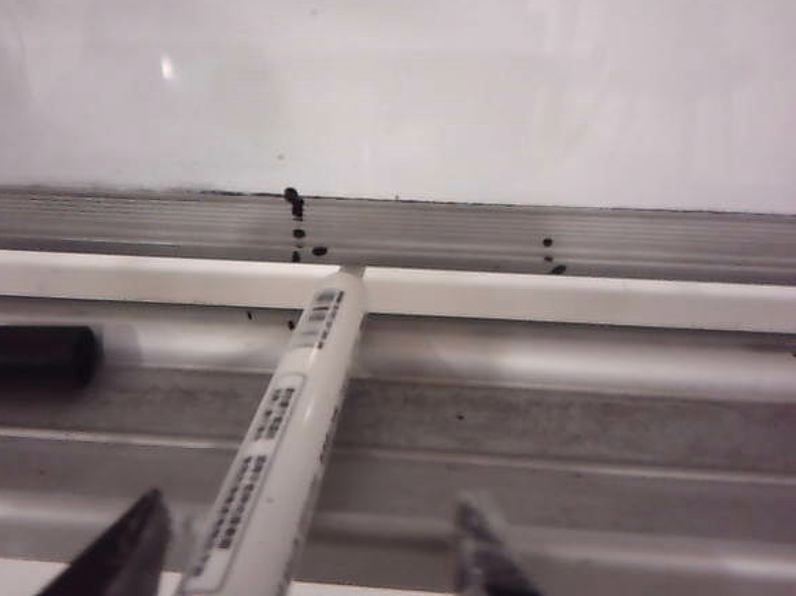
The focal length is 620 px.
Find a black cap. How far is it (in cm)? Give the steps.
Position in the image: (19, 355)
Endpoints: (18, 326), (18, 382)
Apparent size = 382 - 326 = 56 px
Physical size ≈ 1.3 cm
Depth = focal length * physical size / apparent size = 620 * 1.3 / 56 = 14.4 cm
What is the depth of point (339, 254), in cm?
15.6
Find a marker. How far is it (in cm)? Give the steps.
Position in the image: (285, 445)
Endpoints: (249, 426), (326, 455)
Apparent size = sqrt((326 - 249)^2 + (455 - 426)^2) = 82 px
Physical size ≈ 1.4 cm
Depth = focal length * physical size / apparent size = 620 * 1.4 / 82 = 10.6 cm
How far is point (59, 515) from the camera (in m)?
0.120
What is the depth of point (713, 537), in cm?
11.4
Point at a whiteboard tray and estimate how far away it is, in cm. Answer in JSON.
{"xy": [577, 404], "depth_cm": 14.6}
